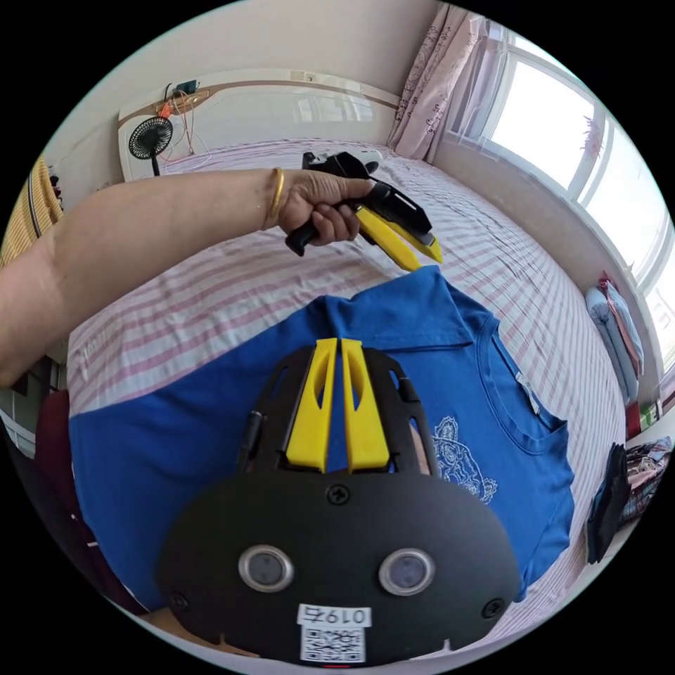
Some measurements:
Q1. what is distance of the spot at pixel x=503, y=251 to the camera
A: 60 cm
B: 105 cm
C: 187 cm
A1. A

Q2. The spot at pixel x=493, y=297 or the spot at pixel x=216, y=467, farther from camera?
A: the spot at pixel x=216, y=467
B: the spot at pixel x=493, y=297
A2. B

Q3. For this image, determine the depth of the spot at pixel x=451, y=293.
A: 36 cm
B: 101 cm
C: 72 cm
D: 51 cm
A3. A

Q4. Determine whether the spot at pixel x=246, y=264 is positioned at a distance of less than 80 cm from the camera.
A: Yes
B: No
A4. A

Q5. So is the spot at pixel x=357, y=293 further from the camera than 17 cm, would you say?
A: No
B: Yes
A5. B

Q6. From the camera, how far is the spot at pixel x=400, y=306?
A: 48 cm
B: 32 cm
A6. B

Q7. In three-dimensional space, how far apart are the spot at pixel x=451, y=293 and the spot at pixel x=216, y=467?
A: 96 cm
B: 48 cm
A7. B

